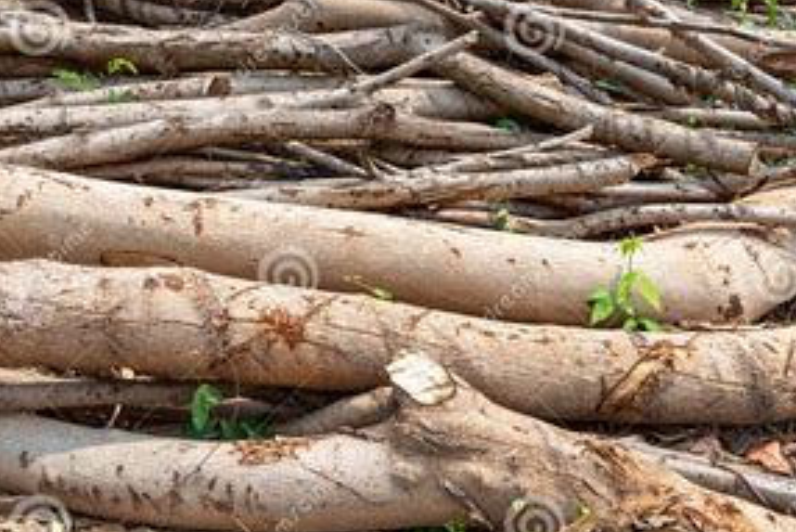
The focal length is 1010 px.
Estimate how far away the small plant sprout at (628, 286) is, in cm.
247.7
